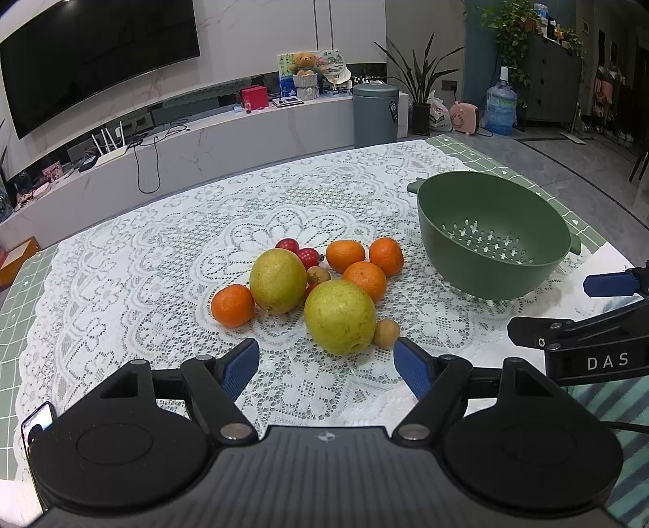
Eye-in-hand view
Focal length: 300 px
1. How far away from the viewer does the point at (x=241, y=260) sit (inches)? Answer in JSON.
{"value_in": 15.5}
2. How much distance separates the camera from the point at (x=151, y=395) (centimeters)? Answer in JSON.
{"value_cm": 6.8}
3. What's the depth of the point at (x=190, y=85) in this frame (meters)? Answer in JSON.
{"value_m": 1.370}
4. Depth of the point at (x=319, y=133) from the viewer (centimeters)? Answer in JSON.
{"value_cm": 161.6}
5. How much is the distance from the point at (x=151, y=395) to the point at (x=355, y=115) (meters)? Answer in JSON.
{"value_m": 1.727}
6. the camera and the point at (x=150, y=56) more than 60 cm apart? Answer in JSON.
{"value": true}
